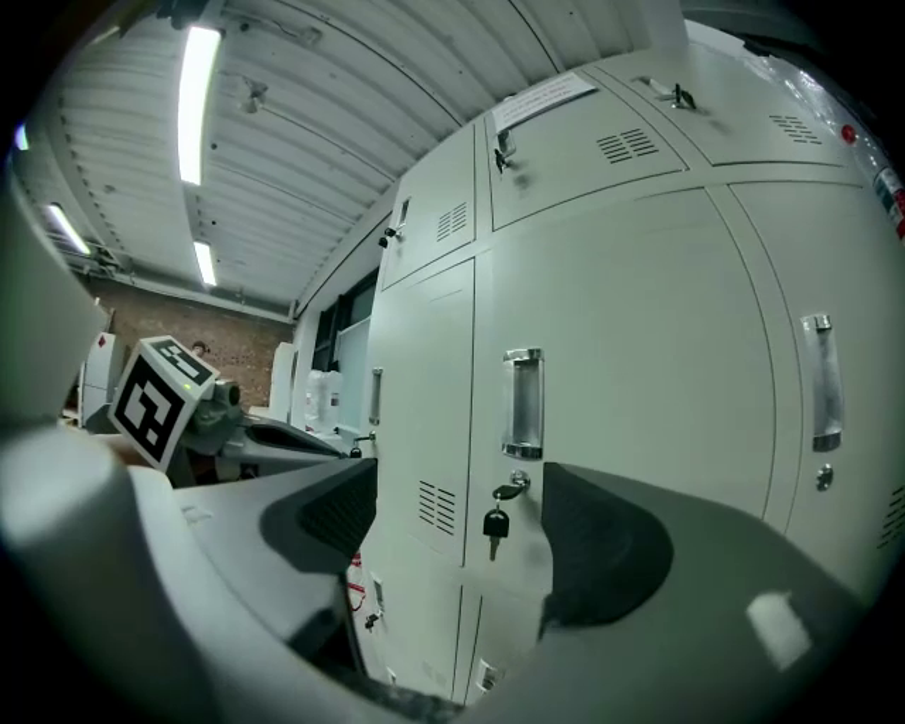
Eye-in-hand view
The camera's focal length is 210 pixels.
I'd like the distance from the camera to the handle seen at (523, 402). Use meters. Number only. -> 0.206
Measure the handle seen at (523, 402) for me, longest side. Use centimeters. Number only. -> 10.9
